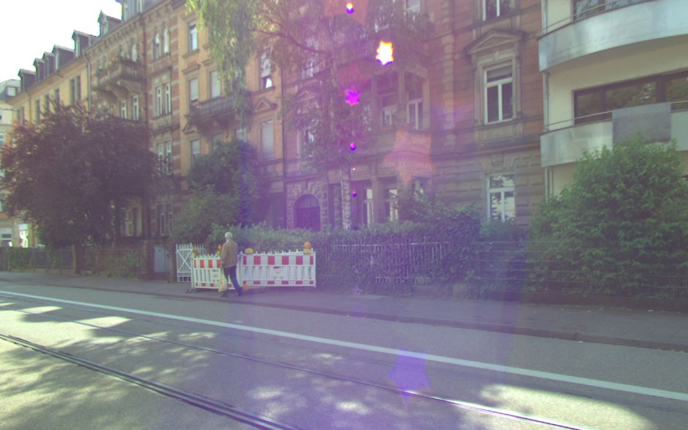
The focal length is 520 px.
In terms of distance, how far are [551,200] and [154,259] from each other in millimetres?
15899

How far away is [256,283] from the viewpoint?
48.8 feet

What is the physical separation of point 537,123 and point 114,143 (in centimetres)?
2010

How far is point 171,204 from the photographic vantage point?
3224cm

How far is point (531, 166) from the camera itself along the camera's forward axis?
17066 mm

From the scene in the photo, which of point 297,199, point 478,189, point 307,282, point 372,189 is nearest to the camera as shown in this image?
point 307,282

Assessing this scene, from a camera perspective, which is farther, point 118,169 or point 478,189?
point 118,169

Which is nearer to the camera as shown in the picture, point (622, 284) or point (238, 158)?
point (622, 284)

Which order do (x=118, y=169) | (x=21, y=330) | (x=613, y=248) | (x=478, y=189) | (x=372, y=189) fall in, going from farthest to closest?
(x=118, y=169), (x=372, y=189), (x=478, y=189), (x=613, y=248), (x=21, y=330)

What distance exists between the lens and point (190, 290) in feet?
52.7

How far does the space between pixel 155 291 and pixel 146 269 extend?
4450mm

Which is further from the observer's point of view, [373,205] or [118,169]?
[118,169]

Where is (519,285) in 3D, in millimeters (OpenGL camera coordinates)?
(3928, -1534, -11562)

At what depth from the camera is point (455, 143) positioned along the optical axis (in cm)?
1888

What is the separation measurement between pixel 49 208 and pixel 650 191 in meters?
24.5

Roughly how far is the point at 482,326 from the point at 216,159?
63.9 feet

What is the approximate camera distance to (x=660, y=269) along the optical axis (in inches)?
371

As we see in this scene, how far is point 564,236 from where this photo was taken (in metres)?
12.3

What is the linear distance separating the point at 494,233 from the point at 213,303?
24.5 feet

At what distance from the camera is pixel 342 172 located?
58.7 ft

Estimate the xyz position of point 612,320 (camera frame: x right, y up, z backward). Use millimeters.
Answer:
(4491, -1712, -8584)

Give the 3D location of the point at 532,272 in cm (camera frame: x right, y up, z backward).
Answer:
(415, -123, -1136)

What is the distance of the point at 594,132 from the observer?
47.3ft
